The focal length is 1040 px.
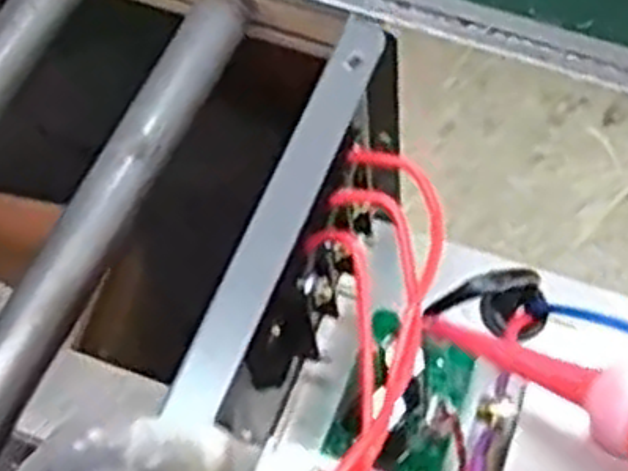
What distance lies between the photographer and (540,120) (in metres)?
0.791

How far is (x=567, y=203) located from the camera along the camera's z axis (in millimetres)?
757

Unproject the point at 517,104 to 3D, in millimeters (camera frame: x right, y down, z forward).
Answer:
(159, -102, 800)

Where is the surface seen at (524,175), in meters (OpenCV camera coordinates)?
(0.159, -0.045, 0.771)

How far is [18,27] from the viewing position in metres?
0.900

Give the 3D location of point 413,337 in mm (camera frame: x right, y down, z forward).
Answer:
(30, 31, 314)

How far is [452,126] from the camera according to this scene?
78.9 centimetres

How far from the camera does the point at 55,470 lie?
0.267m

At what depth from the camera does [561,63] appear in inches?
32.27

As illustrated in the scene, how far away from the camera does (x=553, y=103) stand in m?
0.797

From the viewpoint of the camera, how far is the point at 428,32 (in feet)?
2.770

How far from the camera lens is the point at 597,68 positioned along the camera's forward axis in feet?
2.679
